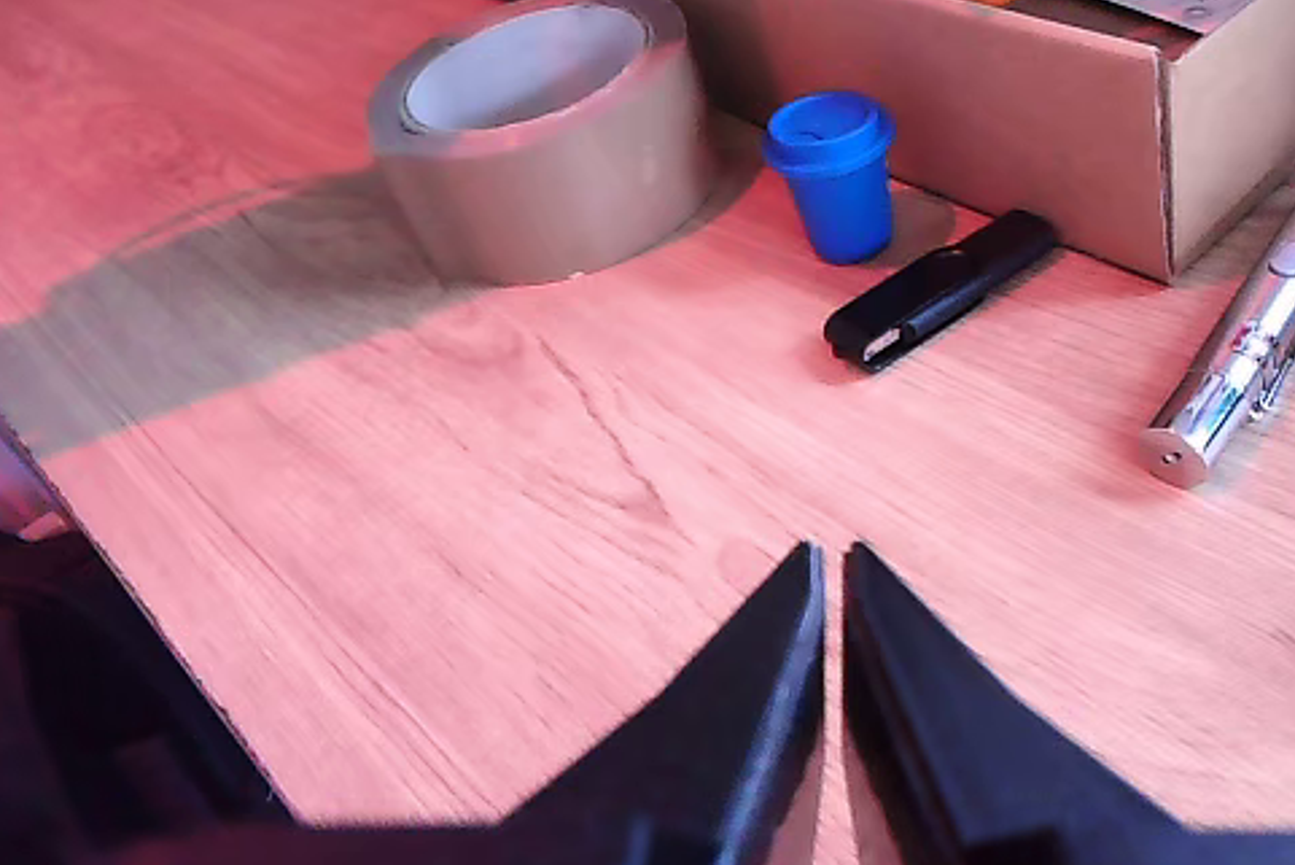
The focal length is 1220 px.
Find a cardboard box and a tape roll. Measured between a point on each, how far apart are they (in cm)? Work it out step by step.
Cardboard box: pixel (1072, 109), depth ≈ 30.5 cm
Tape roll: pixel (539, 130), depth ≈ 35.6 cm
Offset across the image ≈ 14.4 cm
Depth offset = 35.6 - 30.5 = 5.1 cm
Straight-line distance = √(offset across the image² + depth offset²) = √(14.4² + 5.1²) = 15.3 cm
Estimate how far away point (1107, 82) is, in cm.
29.2
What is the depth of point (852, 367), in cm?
32.4
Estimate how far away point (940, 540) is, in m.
0.274
